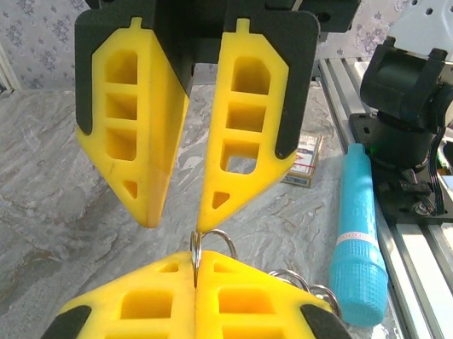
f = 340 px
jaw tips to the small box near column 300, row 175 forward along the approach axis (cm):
28
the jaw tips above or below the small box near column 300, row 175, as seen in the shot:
below
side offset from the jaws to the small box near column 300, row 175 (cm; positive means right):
13
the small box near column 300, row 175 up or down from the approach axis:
down
